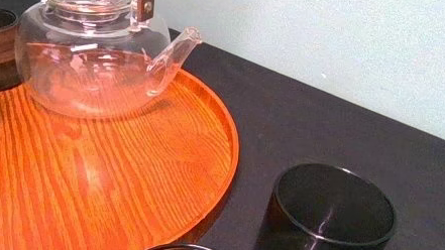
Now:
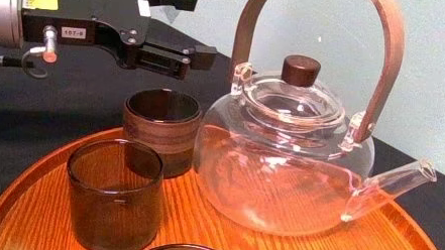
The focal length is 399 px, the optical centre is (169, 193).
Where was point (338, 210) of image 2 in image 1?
[144, 87]
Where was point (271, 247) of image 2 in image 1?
[93, 128]
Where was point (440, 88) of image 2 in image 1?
out of view
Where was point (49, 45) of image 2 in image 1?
out of view
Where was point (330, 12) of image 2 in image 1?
out of view
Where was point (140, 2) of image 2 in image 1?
out of view
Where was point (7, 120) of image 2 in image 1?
out of view
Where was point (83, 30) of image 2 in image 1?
out of view
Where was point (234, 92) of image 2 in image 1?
out of view
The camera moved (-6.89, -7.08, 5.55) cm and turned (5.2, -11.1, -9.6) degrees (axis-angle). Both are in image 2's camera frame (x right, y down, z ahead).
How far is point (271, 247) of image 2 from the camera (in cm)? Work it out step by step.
Same point in image 1: (93, 128)
Lens distortion: small
Corrected for the turn = (93, 128) rotated by (-5.2, 11.1, 9.6) degrees = (180, 160)
Shift in x = 180 − 271 = -91 px
Pixels from centre = 180 − 169 = 11 px
Depth = (focal length × move right − pixels from centre × move ahead) / shift = (399 × (-6.89) − 11 × 5.55) / (-91) = (-2749.11 − 61.05) / (-91) = -2810.16 / (-91) = 30.9 cm
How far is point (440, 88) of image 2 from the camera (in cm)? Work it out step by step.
Same point in image 1: out of view, so can't triangulate
Estimated depth ≈ 41.1 cm
